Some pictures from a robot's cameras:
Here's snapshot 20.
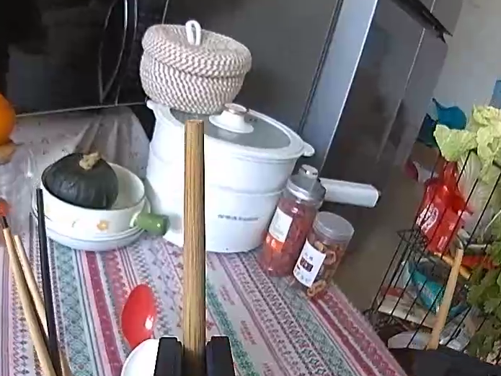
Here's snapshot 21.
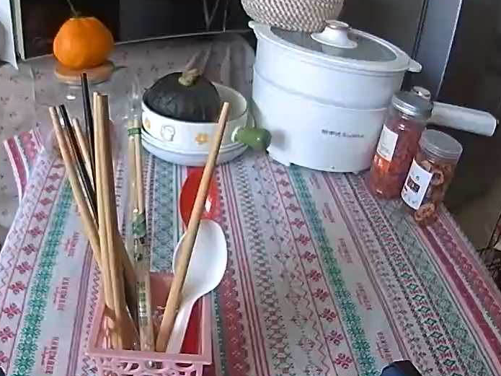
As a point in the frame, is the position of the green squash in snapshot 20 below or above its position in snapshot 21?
Below

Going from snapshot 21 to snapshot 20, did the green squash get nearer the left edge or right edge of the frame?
Left edge

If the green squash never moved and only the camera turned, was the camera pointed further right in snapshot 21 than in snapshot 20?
No

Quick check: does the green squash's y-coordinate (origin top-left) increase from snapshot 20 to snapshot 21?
No

